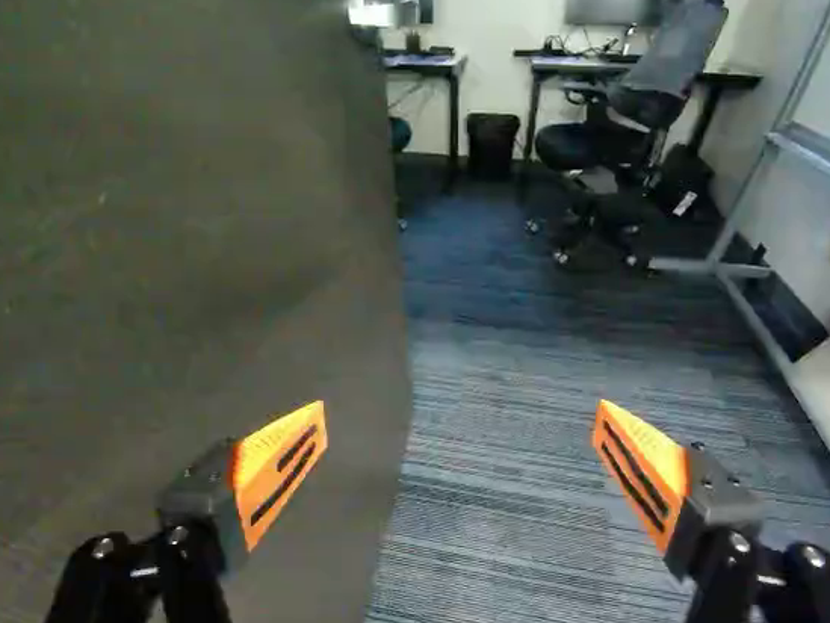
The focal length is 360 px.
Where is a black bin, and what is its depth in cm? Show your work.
Position in the image: (493, 132)
Opposite edges: (469, 146), (513, 146)
Size in the image = 513 - 469 = 44 px
True size: about 31.3 cm
Depth = focal length * true size / size in the image = 360 * 31.3 / 44 = 256.1 cm
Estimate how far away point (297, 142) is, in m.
0.36
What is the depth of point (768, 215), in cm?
169.9
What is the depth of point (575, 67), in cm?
190.2
